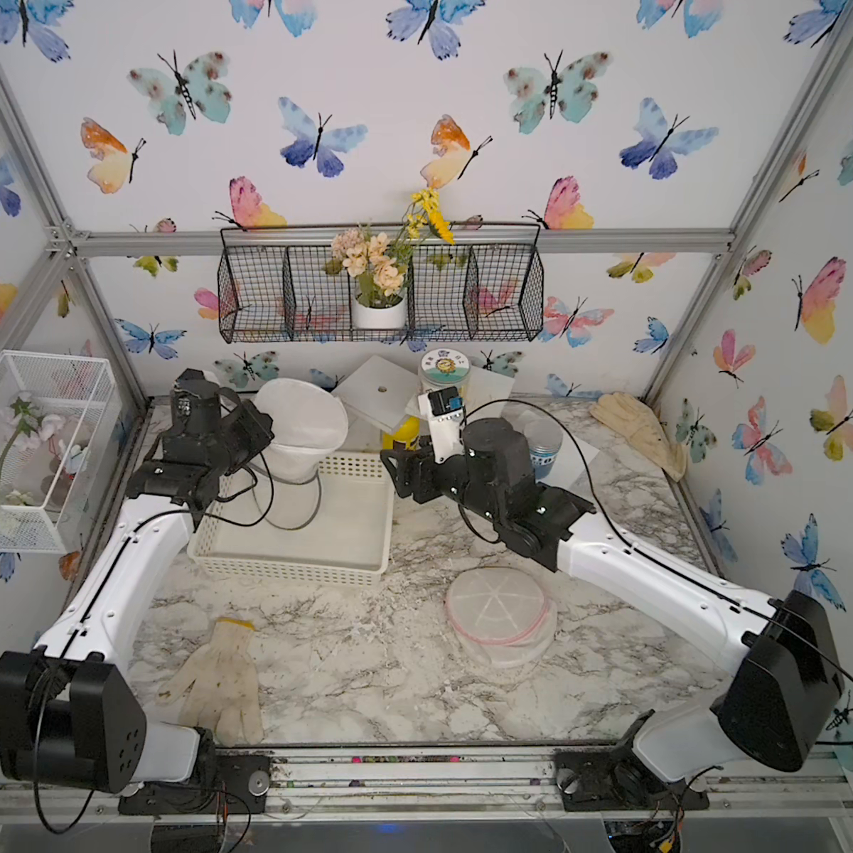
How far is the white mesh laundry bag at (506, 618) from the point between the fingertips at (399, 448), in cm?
32.6
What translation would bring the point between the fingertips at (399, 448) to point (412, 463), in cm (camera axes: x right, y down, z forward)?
1.3, 2.1, -8.9
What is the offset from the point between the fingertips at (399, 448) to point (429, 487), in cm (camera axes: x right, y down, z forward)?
3.5, 5.2, -8.2
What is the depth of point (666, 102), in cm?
81.5
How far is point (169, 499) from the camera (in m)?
0.549
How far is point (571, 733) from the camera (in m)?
0.801
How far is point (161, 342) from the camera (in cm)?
115.9
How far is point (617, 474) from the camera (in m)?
1.101
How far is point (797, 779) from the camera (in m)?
0.767
